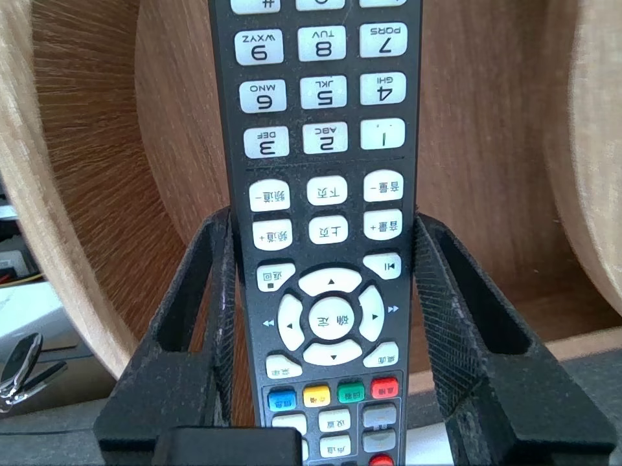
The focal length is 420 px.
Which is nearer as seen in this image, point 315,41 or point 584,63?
point 315,41

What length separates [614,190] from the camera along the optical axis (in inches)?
6.40

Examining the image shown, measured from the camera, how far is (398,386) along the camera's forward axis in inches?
4.89

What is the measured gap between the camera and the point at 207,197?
25.5cm

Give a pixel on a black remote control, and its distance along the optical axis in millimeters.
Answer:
(324, 162), 104 millimeters

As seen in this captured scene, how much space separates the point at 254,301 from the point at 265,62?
6.0cm

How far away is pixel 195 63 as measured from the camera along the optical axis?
0.755 feet

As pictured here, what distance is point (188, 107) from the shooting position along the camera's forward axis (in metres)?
0.238

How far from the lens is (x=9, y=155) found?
142mm

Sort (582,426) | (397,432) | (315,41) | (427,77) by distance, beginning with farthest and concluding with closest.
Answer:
1. (427,77)
2. (397,432)
3. (315,41)
4. (582,426)

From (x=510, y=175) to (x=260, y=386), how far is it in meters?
0.212

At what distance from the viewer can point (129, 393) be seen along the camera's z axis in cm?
6.5

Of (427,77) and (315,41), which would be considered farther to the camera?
(427,77)

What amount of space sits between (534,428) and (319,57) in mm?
83

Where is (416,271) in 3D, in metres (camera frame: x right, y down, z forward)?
(0.027, 0.010, 0.111)

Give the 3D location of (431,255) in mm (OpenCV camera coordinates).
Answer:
(28, 5, 100)

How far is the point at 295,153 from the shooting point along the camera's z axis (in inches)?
4.02

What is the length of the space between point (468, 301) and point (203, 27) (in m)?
0.203
